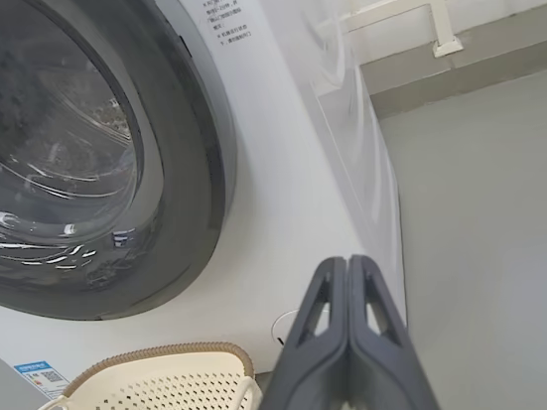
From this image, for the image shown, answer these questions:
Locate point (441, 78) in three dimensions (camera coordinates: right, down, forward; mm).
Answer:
(350, -266, 984)

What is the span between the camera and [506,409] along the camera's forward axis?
1.549 ft

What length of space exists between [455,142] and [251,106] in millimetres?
612

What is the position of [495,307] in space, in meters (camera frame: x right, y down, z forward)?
(0.271, 0.125, 0.574)

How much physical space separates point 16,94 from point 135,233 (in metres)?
0.18

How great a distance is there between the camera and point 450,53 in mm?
1028

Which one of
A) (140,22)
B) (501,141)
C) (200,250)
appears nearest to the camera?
(140,22)

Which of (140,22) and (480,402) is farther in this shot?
(480,402)

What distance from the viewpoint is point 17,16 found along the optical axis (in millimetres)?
426

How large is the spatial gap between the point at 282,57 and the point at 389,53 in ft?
2.61

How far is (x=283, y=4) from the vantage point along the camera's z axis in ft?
1.35

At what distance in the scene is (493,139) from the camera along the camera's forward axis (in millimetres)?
856

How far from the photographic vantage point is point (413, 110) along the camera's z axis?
103.4 centimetres

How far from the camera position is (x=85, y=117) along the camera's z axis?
486 mm

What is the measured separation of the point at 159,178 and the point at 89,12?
0.14 meters

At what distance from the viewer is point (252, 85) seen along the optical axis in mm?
403

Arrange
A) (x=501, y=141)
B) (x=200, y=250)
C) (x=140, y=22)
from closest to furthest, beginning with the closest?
(x=140, y=22)
(x=200, y=250)
(x=501, y=141)

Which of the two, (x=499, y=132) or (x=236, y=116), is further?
(x=499, y=132)

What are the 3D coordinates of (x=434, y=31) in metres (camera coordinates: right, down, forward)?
(0.355, -0.387, 1.038)

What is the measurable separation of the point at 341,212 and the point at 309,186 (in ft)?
0.14

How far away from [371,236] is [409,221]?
284 mm

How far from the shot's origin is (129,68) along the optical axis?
1.226ft

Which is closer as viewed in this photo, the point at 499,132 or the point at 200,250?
the point at 200,250
